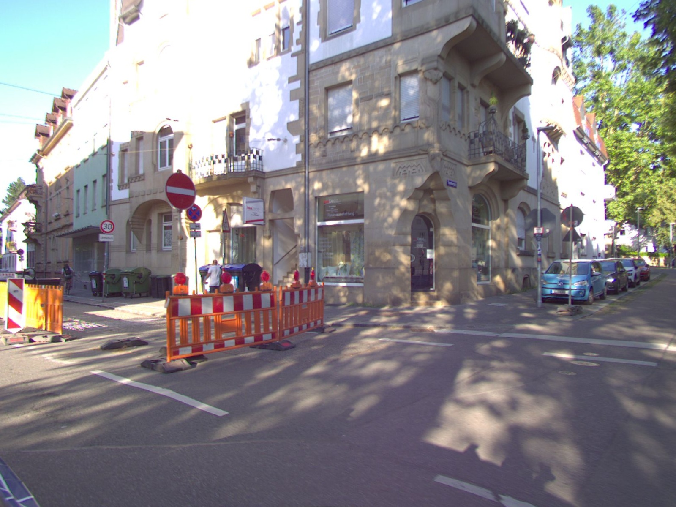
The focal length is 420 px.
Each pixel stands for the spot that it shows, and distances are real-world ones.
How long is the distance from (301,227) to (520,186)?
348 inches

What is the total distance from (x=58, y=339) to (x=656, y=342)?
37.9ft

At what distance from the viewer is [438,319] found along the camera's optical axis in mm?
11705

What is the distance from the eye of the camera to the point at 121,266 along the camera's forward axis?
22786 millimetres

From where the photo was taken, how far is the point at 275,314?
24.8 feet

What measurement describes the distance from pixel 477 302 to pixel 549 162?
12513 mm

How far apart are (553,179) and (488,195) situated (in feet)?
32.0

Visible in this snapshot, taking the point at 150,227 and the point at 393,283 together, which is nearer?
the point at 393,283

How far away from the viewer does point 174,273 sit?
19762mm

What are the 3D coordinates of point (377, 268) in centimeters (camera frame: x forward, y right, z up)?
(1392, 128, -48)

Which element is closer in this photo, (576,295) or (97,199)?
(576,295)

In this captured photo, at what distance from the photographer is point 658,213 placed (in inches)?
2163

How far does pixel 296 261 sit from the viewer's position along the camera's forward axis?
1797cm

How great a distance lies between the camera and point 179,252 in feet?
64.2

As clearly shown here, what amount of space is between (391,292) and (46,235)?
126 ft

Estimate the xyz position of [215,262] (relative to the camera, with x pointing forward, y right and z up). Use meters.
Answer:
(18.90, -5.55, -0.41)

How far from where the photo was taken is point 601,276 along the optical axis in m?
14.4

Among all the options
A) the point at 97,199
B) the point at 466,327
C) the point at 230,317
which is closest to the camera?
the point at 230,317

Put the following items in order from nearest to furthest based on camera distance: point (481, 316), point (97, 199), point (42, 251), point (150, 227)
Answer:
1. point (481, 316)
2. point (150, 227)
3. point (97, 199)
4. point (42, 251)

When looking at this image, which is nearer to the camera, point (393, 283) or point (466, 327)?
point (466, 327)

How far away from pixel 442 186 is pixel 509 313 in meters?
4.19

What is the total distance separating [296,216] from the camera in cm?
1566

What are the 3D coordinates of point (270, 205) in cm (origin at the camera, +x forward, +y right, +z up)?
(1655, -266, 184)
